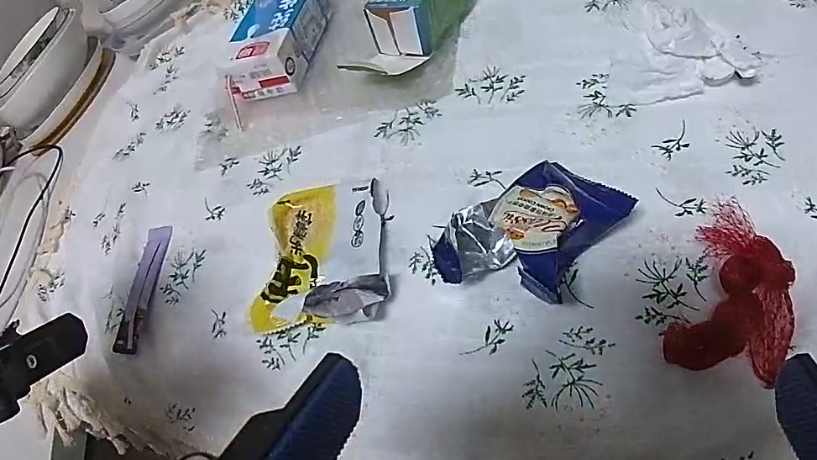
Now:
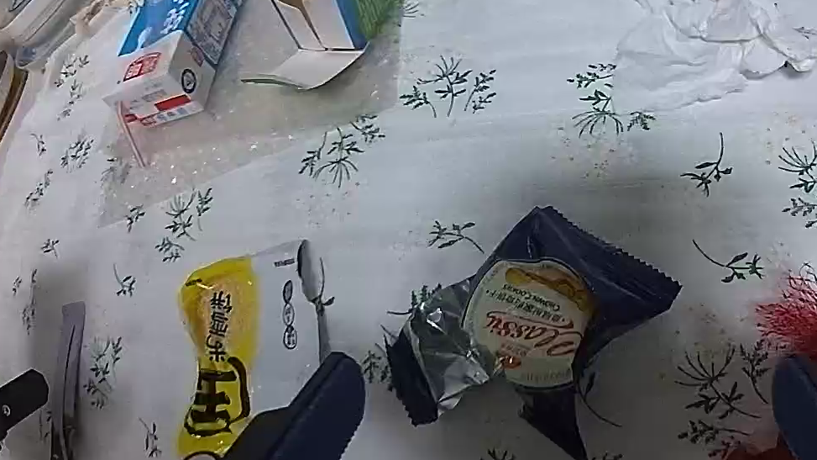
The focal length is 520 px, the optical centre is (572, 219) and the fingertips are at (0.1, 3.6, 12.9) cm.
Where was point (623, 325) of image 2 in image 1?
[597, 224]
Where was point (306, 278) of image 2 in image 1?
[375, 200]
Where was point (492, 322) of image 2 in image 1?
[507, 217]
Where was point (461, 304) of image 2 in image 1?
[487, 212]
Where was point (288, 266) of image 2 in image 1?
[363, 190]
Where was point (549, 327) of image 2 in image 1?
[545, 218]
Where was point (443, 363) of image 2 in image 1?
[470, 257]
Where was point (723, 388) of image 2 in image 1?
[671, 286]
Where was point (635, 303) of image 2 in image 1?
[606, 210]
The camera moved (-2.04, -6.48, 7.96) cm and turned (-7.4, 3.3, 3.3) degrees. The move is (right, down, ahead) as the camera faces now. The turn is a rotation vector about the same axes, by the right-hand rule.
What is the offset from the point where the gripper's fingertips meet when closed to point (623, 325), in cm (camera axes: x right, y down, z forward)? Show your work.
In image 1: (597, 224)
Lens distortion: small
Without the rotation = (597, 224) rotated by (7.4, -3.3, -3.3) degrees = (565, 156)
Disparity in y = 156 - 325 = -169 px
Pixels from centre = 156 - 219 = -63 px
Depth = (focal length × move down - pixels from centre × move ahead) / disparity = (520 × (-6.48) - (-63) × 7.96) / (-169) = (-3369.6 - (-501.48)) / (-169) = -2868.12 / (-169) = 17.0 cm
Right of the camera = (x - centre x) × depth / focal length = (623 - 572) × 17.0 / 520 = 1.7 cm
Down from the camera = (y - centre y) × depth / focal length = (325 - 219) × 17.0 / 520 = 3.5 cm
Offset = (right, down, depth) - fingertips = (1.7, 3.5, 17.0) - (0.1, 3.6, 12.9) = (1.6, -0.1, 4.1) cm
Between the fingers? no
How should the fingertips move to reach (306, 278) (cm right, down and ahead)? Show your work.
In image 1: (375, 200)
Lens distortion: large, but it mostly cancels out here
Without the rotation = (375, 200) rotated by (7.4, -3.3, -3.3) degrees = (335, 144)
Disparity in y = 144 - 278 = -134 px
Pixels from centre = 144 - 219 = -75 px
Depth = (focal length × move down - pixels from centre × move ahead) / disparity = (520 × (-6.48) - (-75) × 7.96) / (-134) = (-3369.6 - (-597)) / (-134) = -2772.6 / (-134) = 20.7 cm
Right of the camera ≈ -11.8 cm
Down from the camera ≈ 2.6 cm
Offset = (right, down, depth) - fingertips = (-11.8, 2.6, 20.7) - (0.1, 3.6, 12.9) = (-11.9, -1.0, 7.8) cm
Between the fingers? no
